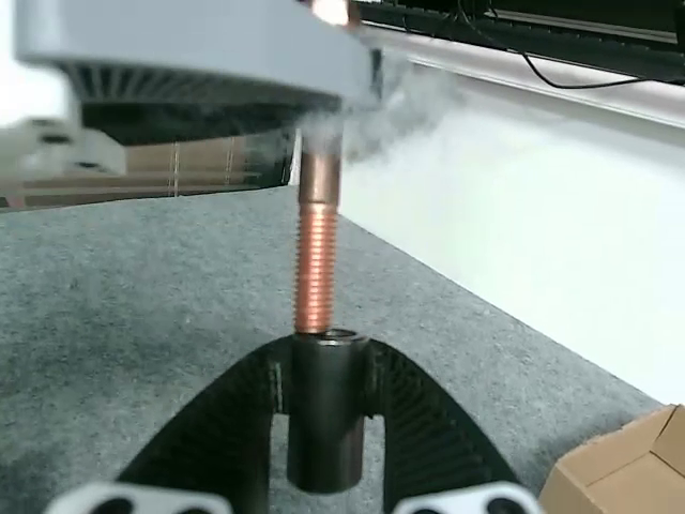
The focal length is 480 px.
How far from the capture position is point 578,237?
0.49m

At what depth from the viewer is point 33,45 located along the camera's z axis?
0.197 feet

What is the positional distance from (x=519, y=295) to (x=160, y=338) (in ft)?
1.23

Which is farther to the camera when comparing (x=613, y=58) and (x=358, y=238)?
(x=358, y=238)

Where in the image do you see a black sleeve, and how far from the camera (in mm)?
(326,407), 115 mm

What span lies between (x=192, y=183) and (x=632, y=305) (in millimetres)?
633

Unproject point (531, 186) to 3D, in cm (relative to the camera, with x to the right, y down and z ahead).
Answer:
(18.6, -7.5, 51.4)

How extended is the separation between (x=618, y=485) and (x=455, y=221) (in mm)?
329

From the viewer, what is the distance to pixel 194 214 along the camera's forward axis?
652 mm

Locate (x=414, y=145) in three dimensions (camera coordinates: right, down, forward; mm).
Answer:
(76, -145, 623)

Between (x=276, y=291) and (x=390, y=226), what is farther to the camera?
(x=390, y=226)

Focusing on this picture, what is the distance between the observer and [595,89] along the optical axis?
44.2 cm

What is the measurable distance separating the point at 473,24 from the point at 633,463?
449 millimetres

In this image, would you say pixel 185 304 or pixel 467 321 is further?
pixel 467 321

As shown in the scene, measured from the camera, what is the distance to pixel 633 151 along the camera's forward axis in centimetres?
43.9

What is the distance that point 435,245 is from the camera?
0.62 meters

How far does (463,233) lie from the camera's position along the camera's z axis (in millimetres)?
587

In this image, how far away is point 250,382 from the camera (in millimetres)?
108
